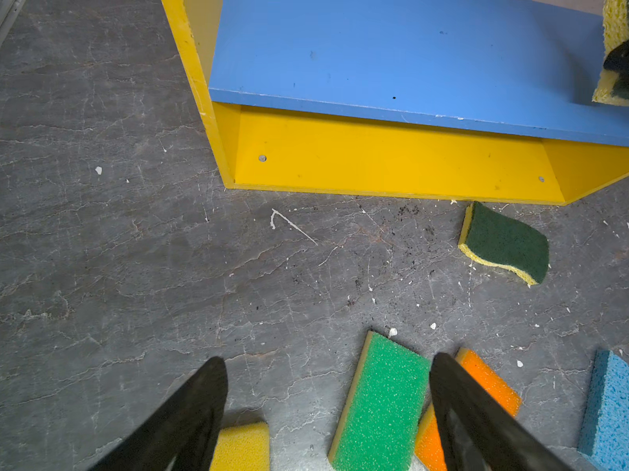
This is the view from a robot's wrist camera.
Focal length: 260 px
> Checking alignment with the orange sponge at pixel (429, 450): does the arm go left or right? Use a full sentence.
With the gripper as reference, the orange sponge at pixel (429, 450) sits to the right.
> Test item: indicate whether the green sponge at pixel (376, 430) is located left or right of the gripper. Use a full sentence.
From the hand's current position, the green sponge at pixel (376, 430) is to the right.
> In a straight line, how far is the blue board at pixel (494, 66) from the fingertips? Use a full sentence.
Right now, the blue board at pixel (494, 66) is 31.9 centimeters from the gripper tips.
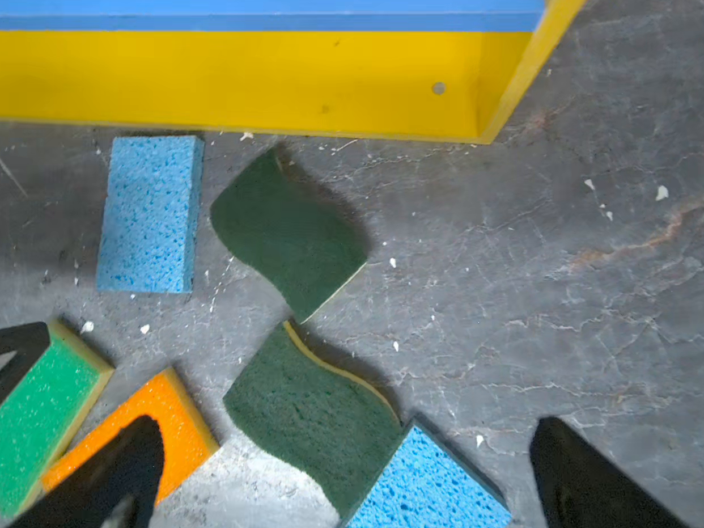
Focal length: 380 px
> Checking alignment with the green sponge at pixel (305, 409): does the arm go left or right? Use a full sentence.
With the gripper as reference, the green sponge at pixel (305, 409) sits to the left.
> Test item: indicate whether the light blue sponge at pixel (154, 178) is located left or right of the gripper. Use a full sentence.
From the hand's current position, the light blue sponge at pixel (154, 178) is to the left.
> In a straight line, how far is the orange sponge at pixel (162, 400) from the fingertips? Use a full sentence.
Right now, the orange sponge at pixel (162, 400) is 23.7 centimeters from the gripper tips.
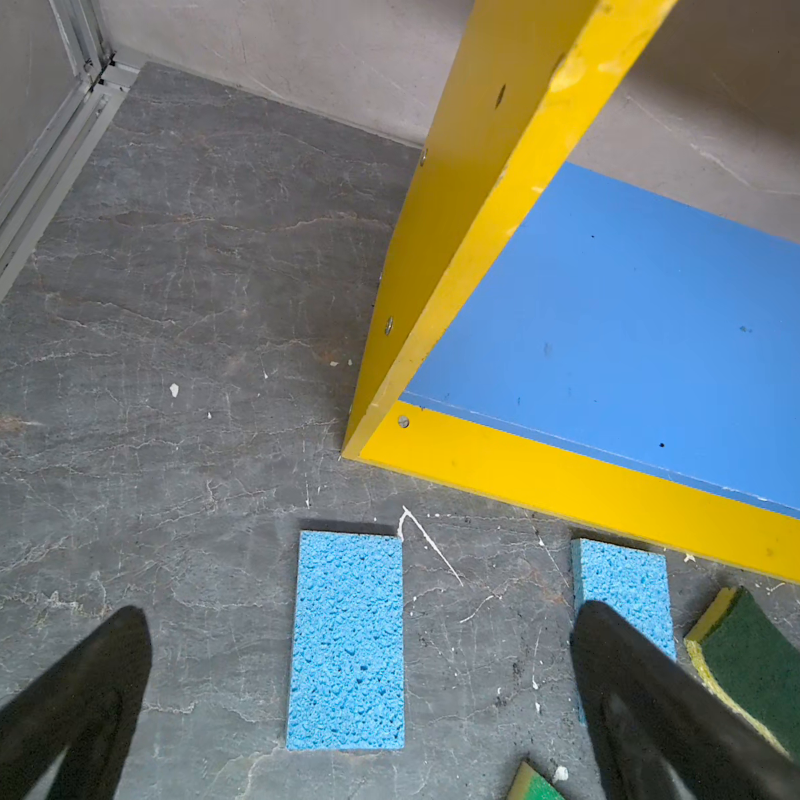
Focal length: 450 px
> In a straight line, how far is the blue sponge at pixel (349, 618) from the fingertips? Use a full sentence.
Right now, the blue sponge at pixel (349, 618) is 23.7 centimeters from the gripper tips.
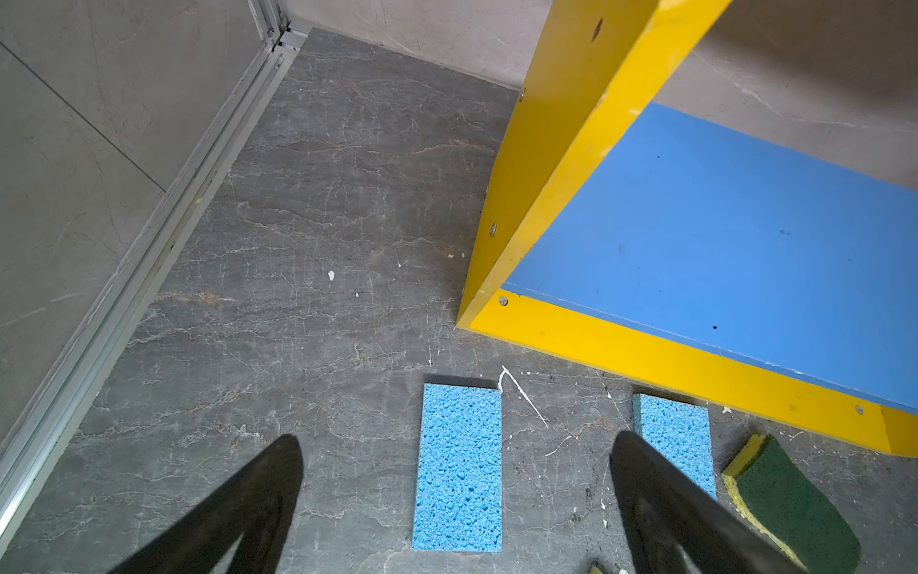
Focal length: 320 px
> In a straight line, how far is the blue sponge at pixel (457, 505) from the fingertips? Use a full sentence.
Right now, the blue sponge at pixel (457, 505) is 22.8 centimeters from the gripper tips.
